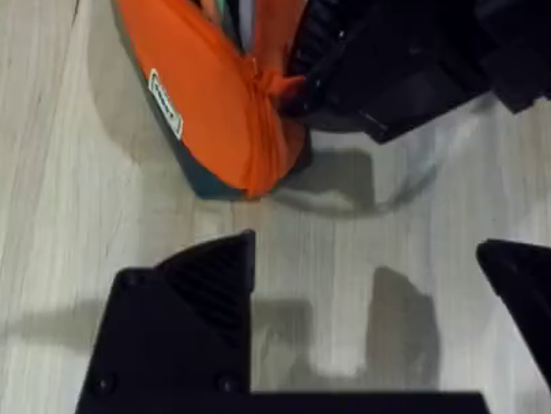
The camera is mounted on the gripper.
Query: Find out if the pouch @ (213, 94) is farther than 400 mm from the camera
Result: no
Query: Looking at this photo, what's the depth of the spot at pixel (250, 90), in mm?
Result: 245 mm, roughly.
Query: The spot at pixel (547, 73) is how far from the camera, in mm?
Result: Somewhere near 179 mm.
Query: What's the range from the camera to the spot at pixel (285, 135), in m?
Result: About 0.265 m.
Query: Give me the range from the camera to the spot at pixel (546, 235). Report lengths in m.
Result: Roughly 0.350 m from the viewpoint.
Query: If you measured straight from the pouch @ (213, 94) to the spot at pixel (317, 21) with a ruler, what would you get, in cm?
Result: Best guess: 6.2 cm.
